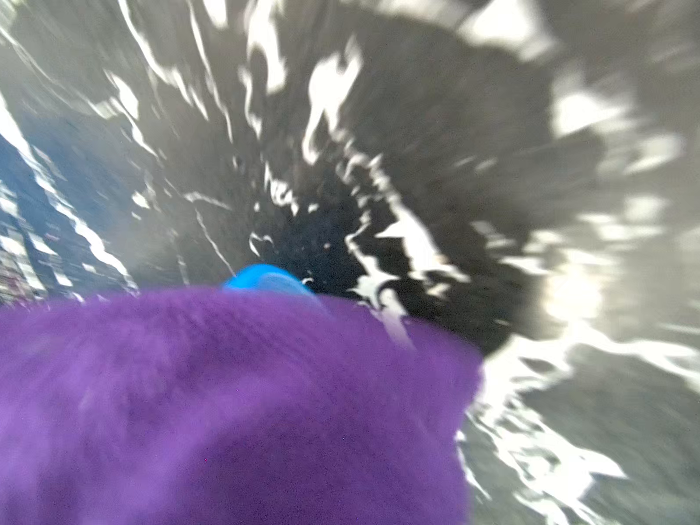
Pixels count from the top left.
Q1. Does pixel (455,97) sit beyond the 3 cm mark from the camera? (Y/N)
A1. Y

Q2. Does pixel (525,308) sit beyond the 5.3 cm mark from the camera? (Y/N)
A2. Y

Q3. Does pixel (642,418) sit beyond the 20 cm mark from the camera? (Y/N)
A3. N

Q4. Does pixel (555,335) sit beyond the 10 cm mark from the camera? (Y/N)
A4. N

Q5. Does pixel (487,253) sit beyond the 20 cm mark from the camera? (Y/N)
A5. N

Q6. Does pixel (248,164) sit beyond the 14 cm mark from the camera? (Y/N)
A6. N

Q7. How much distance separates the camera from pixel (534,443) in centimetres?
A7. about 9.0 cm

